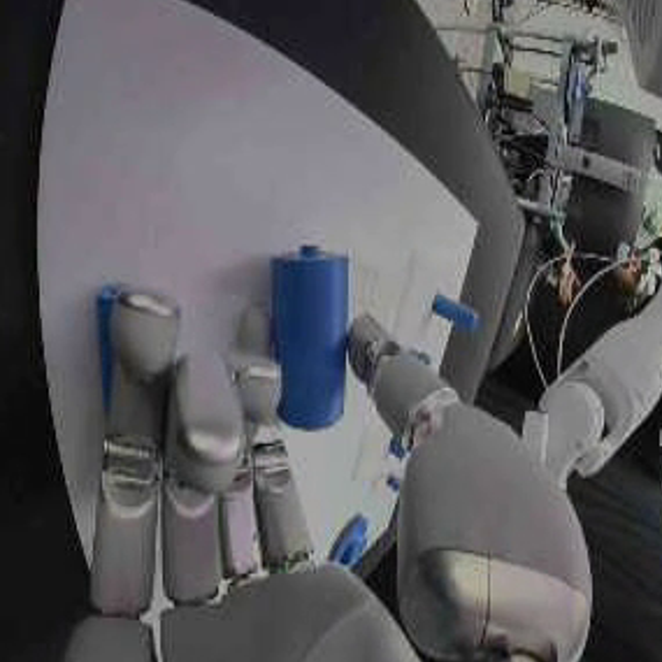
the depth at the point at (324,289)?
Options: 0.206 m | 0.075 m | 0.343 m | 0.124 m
0.124 m
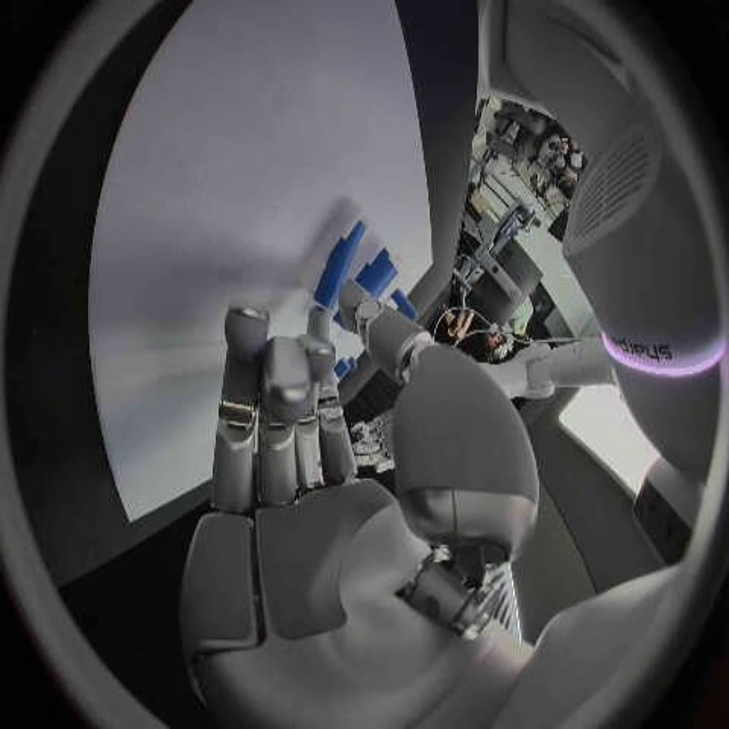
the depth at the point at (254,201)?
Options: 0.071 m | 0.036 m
0.071 m
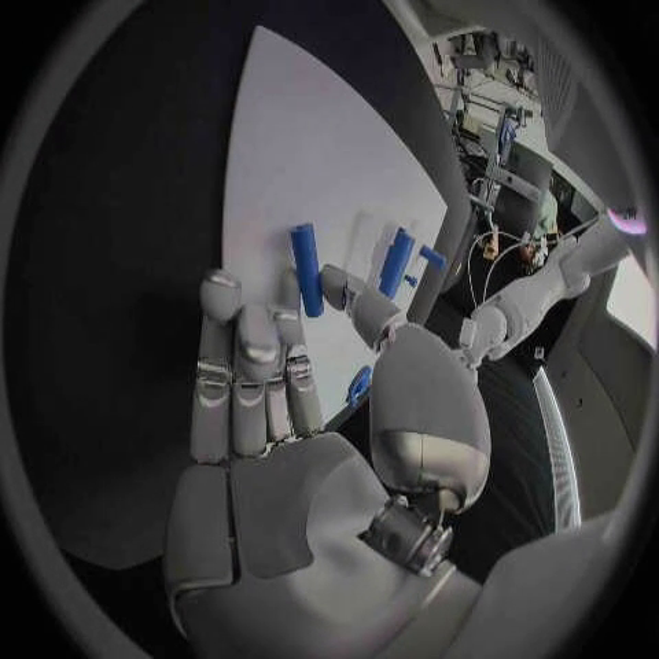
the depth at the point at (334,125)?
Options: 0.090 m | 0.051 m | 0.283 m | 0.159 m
0.090 m
